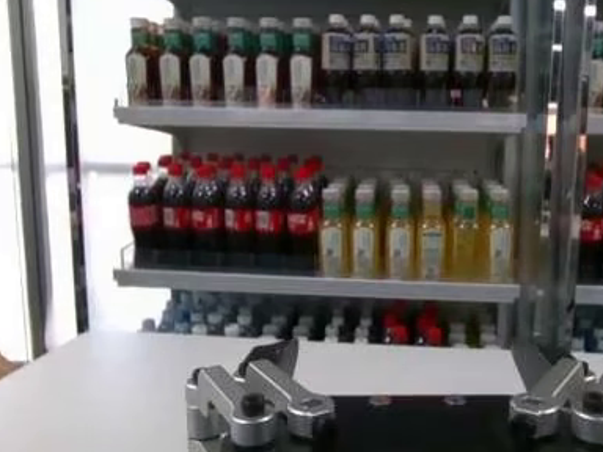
how far away is point x=211, y=143 from the camera in this shot
A: 0.69 m
B: 1.52 m
C: 0.32 m
B
what is distance of point x=176, y=138 to the camera
A: 1.53 m
B: 0.90 m
A
Can you tell how far point x=143, y=222 is from the camera?
A: 0.63 m
B: 1.21 m
B
Point x=484, y=68 is it farther from camera than point x=41, y=85?
A: No
B: Yes
A
Looking at this photo, what's the depth of point x=165, y=58?
A: 4.88 m
B: 1.17 m
C: 2.39 m
D: 9.99 m
B
How far back from the lens is point x=424, y=280?
A: 1.10 m
B: 0.62 m
A
Determine the distance from point x=484, y=68 to point x=41, y=85.
A: 1.56 m
B: 1.00 m
A
